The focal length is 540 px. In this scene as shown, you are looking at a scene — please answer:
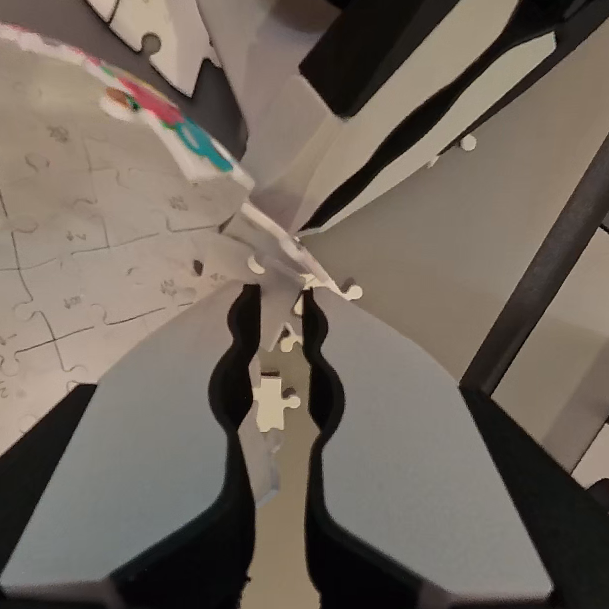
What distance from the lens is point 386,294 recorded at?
22.0 centimetres

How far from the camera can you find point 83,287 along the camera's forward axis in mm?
150

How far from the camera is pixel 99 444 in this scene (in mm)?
79

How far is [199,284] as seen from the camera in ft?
0.48

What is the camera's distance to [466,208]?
22.1 cm

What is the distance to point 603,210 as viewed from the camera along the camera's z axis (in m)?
0.25

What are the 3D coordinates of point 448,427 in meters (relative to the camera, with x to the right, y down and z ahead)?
(0.023, 0.020, 0.086)

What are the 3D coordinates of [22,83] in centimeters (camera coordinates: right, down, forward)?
(-4.5, -3.5, 8.6)

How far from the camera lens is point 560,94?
0.22 m

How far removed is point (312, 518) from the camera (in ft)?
0.23

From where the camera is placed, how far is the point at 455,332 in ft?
0.79
